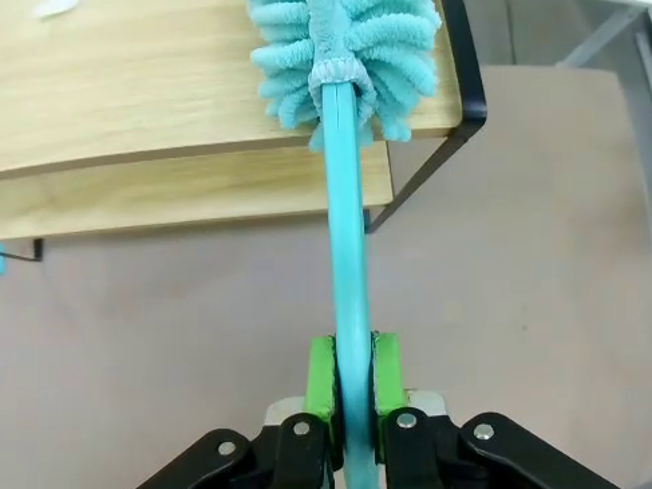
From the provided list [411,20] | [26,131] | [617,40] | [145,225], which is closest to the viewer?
[411,20]

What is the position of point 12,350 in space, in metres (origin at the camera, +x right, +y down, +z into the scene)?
(-0.386, 0.135, 0.506)

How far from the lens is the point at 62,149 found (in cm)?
19.7

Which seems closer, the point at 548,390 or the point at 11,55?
the point at 11,55

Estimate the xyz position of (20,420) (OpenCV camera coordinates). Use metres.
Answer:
(-0.379, 0.223, 0.496)

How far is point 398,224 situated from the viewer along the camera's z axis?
1.815 feet

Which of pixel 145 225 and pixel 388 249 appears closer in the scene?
pixel 145 225

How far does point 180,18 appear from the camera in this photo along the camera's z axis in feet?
0.68

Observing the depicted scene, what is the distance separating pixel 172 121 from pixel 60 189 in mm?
235

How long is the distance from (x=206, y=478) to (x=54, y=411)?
1.754ft

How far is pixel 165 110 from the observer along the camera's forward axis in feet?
0.66

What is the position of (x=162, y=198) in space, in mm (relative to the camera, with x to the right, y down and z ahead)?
(-132, -36, 377)

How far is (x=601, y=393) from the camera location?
0.55m

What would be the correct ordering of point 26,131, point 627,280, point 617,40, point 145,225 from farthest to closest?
1. point 617,40
2. point 627,280
3. point 145,225
4. point 26,131

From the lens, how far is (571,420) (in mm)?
542

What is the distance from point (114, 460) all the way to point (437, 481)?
1.770ft

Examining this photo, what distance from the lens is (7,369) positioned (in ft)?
1.65

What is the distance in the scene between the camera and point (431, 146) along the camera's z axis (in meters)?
0.56

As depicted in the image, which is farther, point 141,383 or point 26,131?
point 141,383

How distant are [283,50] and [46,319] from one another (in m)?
0.52

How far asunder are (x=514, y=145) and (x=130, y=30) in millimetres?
498

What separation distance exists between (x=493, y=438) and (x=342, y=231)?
66 mm

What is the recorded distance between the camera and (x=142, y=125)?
20.0 cm
